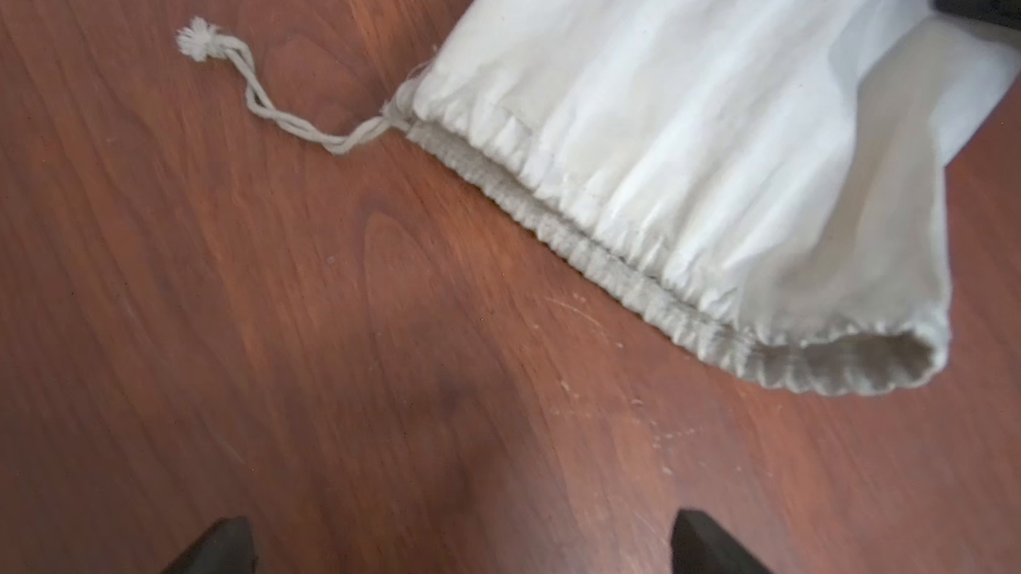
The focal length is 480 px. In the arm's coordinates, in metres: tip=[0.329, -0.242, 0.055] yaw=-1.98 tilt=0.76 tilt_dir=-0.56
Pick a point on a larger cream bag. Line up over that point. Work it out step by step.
Larger cream bag: at (700, 84)
Where the gripper would land: (444, 496)
Error right in the picture ≈ 0.071 m
Error up in the picture ≈ 0.107 m
Picture right, in the arm's axes = (cos(yaw), sin(yaw)) = (cos(-1.98), sin(-1.98)) = (-0.398, -0.917)
Picture up, in the arm's axes = (-sin(yaw), cos(yaw)) = (0.917, -0.398)
Move = error right * picture right + error up * picture up = 0.071 * (-0.398, -0.917) + 0.107 * (0.917, -0.398) = (0.070, -0.108) m
New position = tip + move = (0.329, -0.242) + (0.070, -0.108) = (0.399, -0.350) m
Length of the move = sqrt(0.070^2 + (-0.108)^2) = 0.129 m
Lined up before moving (within 0.02 m)? 0.129 >= 0.02, so no
